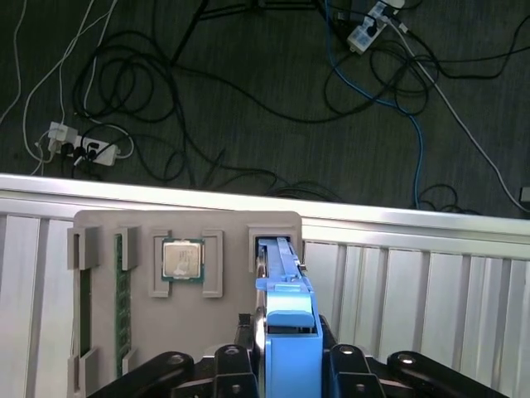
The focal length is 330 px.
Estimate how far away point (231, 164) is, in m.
1.104
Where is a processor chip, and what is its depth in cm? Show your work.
Location: (180, 253)
Opposite edges: (162, 259), (202, 259)
Size in the image = 202 - 162 = 40 px
Physical size ~ 3.4 cm
Distance = focal length * physical size / size in the image = 330 * 3.4 / 40 = 28.1 cm
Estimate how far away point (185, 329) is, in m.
0.295
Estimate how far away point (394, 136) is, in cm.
109.3
